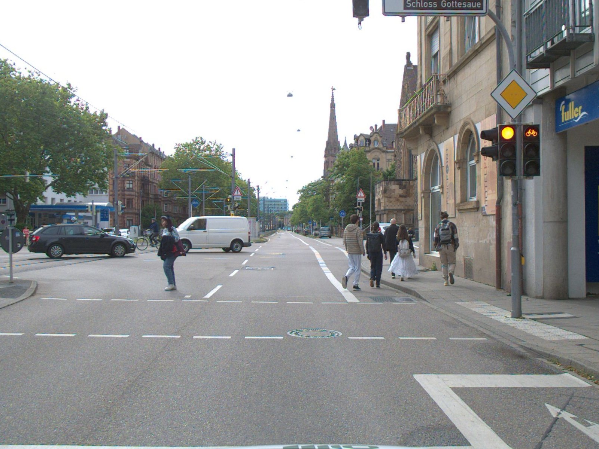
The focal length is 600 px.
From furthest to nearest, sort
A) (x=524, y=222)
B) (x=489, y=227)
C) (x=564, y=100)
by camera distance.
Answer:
(x=489, y=227) > (x=524, y=222) > (x=564, y=100)

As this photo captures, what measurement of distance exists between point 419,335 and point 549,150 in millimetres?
5879

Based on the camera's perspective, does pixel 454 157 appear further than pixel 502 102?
Yes

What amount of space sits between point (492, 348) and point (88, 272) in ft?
48.0

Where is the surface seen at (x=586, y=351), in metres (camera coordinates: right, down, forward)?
(3.31, 1.40, 6.99)

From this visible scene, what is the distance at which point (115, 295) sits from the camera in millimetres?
12799

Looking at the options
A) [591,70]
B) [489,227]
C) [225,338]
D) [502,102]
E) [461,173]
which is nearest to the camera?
[225,338]

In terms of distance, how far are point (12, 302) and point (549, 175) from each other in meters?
10.7

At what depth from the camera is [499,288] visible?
1348cm

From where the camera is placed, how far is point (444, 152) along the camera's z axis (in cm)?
1832

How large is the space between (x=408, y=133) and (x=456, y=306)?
11274 mm

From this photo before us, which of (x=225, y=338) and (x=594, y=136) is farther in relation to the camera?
(x=594, y=136)

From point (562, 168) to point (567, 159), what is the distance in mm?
197

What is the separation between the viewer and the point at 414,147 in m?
22.3

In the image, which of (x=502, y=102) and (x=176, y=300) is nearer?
(x=502, y=102)

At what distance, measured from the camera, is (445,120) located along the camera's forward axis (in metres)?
17.9

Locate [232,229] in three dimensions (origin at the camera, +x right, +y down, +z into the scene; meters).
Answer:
(-3.75, 0.29, 33.80)

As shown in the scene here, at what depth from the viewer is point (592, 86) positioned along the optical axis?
10.7m

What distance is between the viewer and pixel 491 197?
46.8 ft

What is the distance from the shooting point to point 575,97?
1137 cm

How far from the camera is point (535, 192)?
12340mm

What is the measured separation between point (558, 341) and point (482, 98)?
836 centimetres

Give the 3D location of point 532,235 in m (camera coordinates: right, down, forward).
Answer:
(4.82, 0.22, 12.52)
